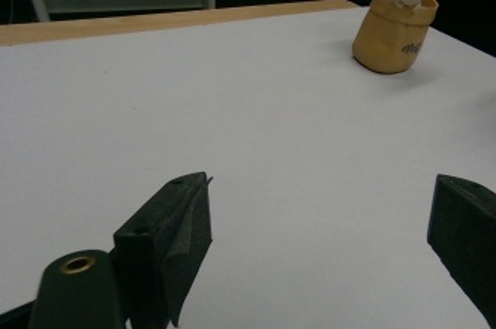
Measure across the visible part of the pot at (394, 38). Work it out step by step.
Physical size ≈ 7.3 cm
Edge pixels: (364, 19), (421, 43)
Size in the image = √((421 - 364)² + (43 - 19)²) = 62 px
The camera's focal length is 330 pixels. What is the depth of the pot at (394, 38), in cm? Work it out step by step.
Distance = focal length × physical size / size in the image = 330 × 7.3 / 62 = 38.9 cm
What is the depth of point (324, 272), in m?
0.190
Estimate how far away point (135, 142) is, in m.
0.240
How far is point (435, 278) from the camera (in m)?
0.201
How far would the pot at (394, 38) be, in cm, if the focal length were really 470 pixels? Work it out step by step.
Distance = focal length × physical size / size in the image = 470 × 7.3 / 62 = 55.3 cm
